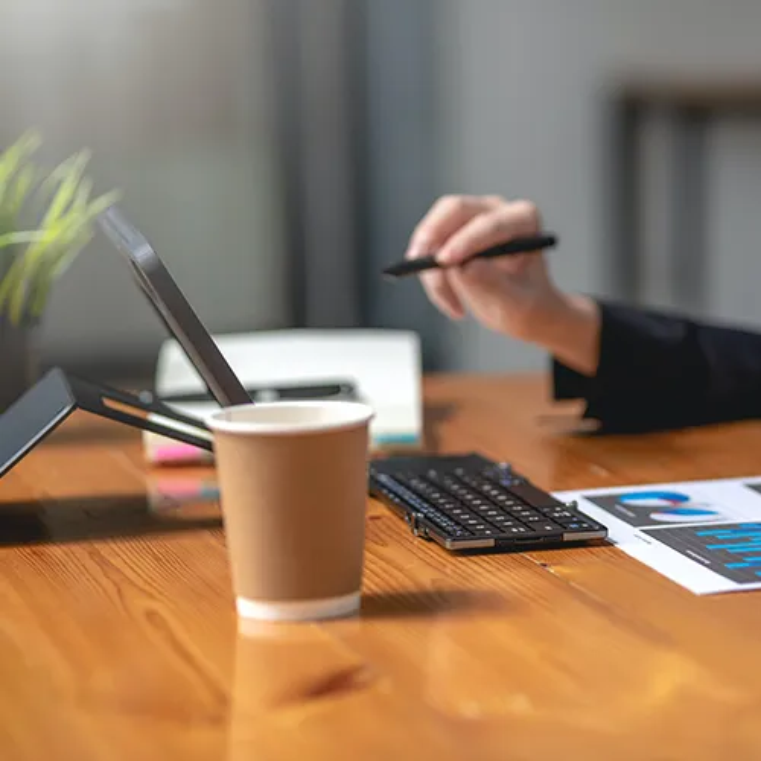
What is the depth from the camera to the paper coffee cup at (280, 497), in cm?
130.5
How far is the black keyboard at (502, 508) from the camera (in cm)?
153.2
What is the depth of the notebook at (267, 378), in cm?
199.4
